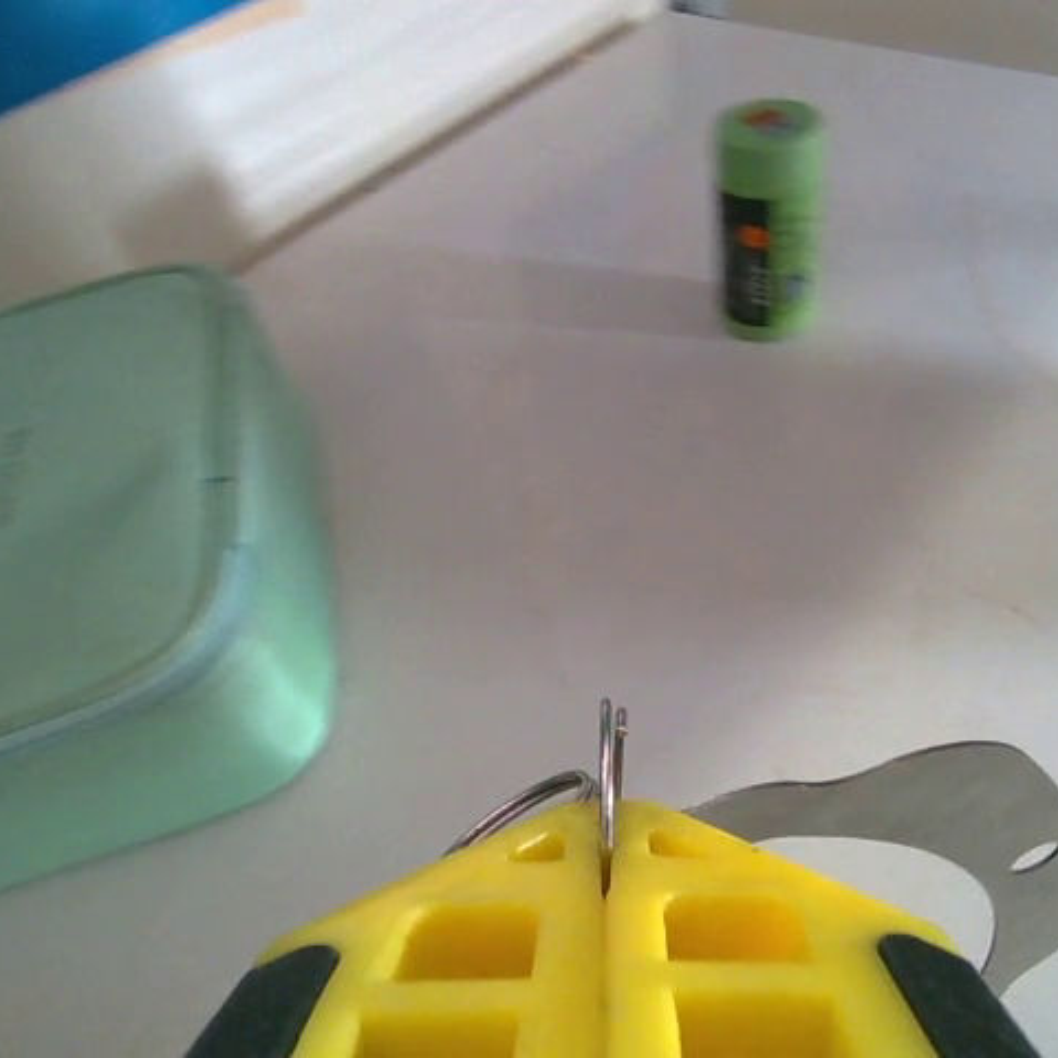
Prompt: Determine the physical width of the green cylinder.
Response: Around 4.7 cm.

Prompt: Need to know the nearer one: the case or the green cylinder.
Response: The case.

